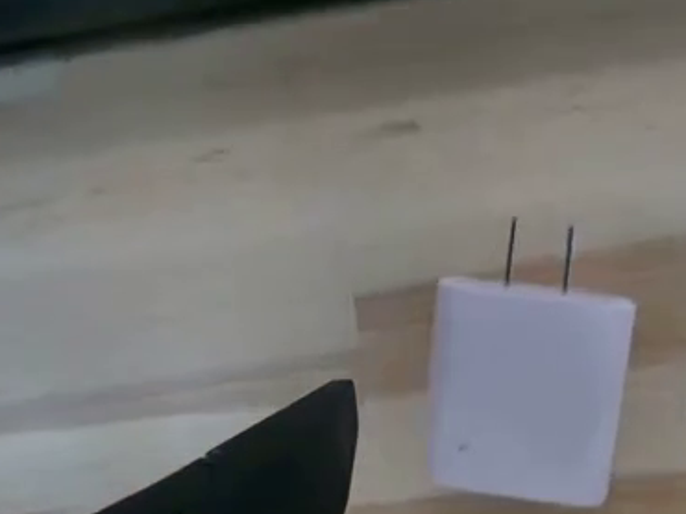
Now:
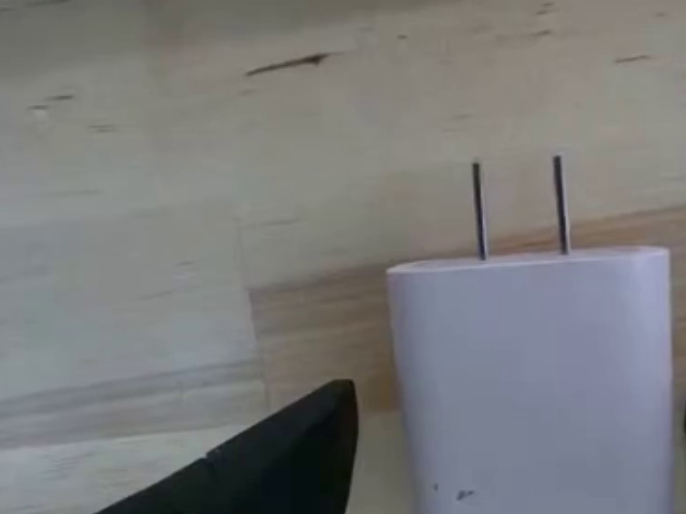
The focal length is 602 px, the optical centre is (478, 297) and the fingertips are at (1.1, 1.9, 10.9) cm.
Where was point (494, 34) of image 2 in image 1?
[540, 109]
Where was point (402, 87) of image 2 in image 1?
[469, 150]
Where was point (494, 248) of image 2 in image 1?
[524, 271]
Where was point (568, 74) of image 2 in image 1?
[588, 144]
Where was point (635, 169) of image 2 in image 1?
[635, 212]
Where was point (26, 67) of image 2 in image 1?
[192, 129]
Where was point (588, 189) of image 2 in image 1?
[601, 226]
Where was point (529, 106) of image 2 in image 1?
[558, 167]
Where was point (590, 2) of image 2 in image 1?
[608, 89]
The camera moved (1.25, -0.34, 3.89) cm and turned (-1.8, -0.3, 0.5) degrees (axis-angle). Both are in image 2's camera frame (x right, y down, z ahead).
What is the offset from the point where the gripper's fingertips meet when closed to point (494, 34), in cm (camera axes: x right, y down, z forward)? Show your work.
Match in image 1: (540, 109)
Lens distortion: small
With the camera's turn undone = (540, 109) rotated by (1.8, 0.3, -0.5) degrees = (542, 87)
Disparity in y = 87 - 34 = 53 px
Pixels from centre = 87 - 297 = -210 px
Depth = (focal length * move down - pixels from centre * move ahead) / disparity = (602 * (-0.34) - (-210) * 3.89) / 53 = (-204.68 - (-816.9)) / 53 = 612.22 / 53 = 11.6 cm
Right of the camera = (x - centre x) * depth / focal length = (494 - 478) * 11.6 / 602 = 0.3 cm
Down from the camera = (y - centre y) * depth / focal length = (34 - 297) * 11.6 / 602 = -5.1 cm
From the fingertips = (right, down, depth) - fingertips = (0.3, -5.1, 11.6) - (1.1, 1.9, 10.9) = (-0.8, -7.0, 0.7) cm
Would the fingertips close on that exact spot? no
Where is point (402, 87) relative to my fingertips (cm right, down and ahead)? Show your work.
Match in image 1: (469, 150)
Lens distortion: small
With the camera's turn undone = (469, 150) rotated by (1.8, 0.3, -0.5) degrees = (471, 130)
Disparity in x = 471 - 402 = 69 px
Pixels from centre = 471 - 478 = -7 px
Depth = (focal length * move right - pixels from centre * move ahead) / disparity = (602 * 1.25 - (-7) * 3.89) / 69 = (752.5 - (-27.23)) / 69 = 779.73 / 69 = 11.3 cm
Right of the camera = (x - centre x) * depth / focal length = (402 - 478) * 11.3 / 602 = -1.4 cm
Down from the camera = (y - centre y) * depth / focal length = (87 - 297) * 11.3 / 602 = -3.9 cm
From the fingertips = (right, down, depth) - fingertips = (-1.4, -3.9, 11.3) - (1.1, 1.9, 10.9) = (-2.5, -5.8, 0.4) cm
Would the fingertips close on that exact spot? no
